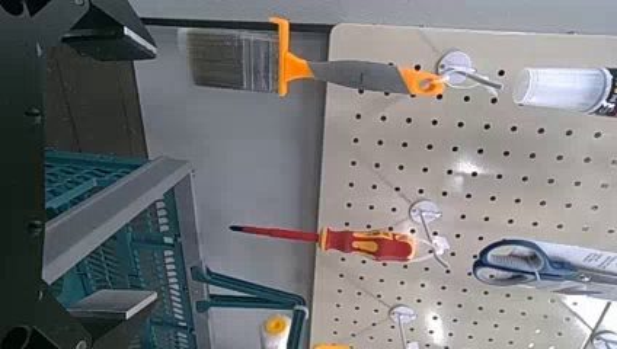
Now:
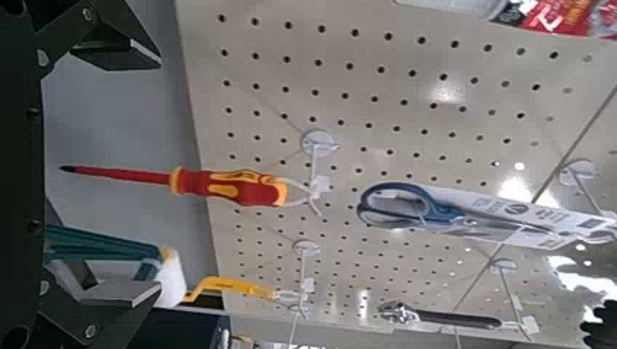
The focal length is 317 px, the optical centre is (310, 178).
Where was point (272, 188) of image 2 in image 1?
[406, 244]
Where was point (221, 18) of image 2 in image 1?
[358, 116]
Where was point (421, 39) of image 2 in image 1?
[513, 128]
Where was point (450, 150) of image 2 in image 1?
[541, 217]
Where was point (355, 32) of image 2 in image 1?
[461, 124]
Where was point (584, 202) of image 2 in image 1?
out of view
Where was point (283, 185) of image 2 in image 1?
[413, 242]
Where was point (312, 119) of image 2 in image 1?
[420, 191]
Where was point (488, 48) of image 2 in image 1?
[569, 133]
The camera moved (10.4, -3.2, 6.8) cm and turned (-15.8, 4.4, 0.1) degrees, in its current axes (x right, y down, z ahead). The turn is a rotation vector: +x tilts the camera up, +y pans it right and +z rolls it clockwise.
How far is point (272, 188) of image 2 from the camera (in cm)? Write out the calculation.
Same point in image 1: (406, 244)
Lens distortion: small
Without the rotation = (406, 244) rotated by (15.8, -4.4, -0.1) degrees = (378, 155)
Parallax in x = 378 - 272 = 106 px
Pixels from centre = 378 - 310 = 68 px
Depth = (focal length × move right - pixels from centre × move ahead) / parallax = (317 × 10.4 - 68 × 6.8) / 106 = (3296.8 - 462.4) / 106 = 2834.4 / 106 = 26.7 cm
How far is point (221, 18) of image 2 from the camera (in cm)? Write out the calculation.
Same point in image 1: (358, 116)
Lens distortion: small
Without the rotation = (358, 116) rotated by (15.8, -4.4, -0.1) degrees = (337, 18)
Parallax in x = 337 - 221 = 116 px
Pixels from centre = 337 - 310 = 27 px
Depth = (focal length × move right - pixels from centre × move ahead) / parallax = (317 × 10.4 - 27 × 6.8) / 116 = (3296.8 - 183.6) / 116 = 3113.2 / 116 = 26.8 cm
